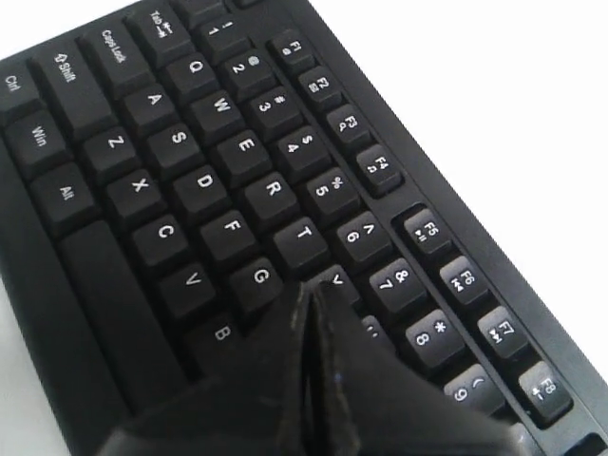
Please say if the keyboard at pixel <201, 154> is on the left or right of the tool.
left

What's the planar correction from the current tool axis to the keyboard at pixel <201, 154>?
left by 3.6 cm, up by 3.4 cm

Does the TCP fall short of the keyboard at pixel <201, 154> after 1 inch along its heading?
yes

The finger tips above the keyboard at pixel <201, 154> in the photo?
no

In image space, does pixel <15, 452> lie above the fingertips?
no

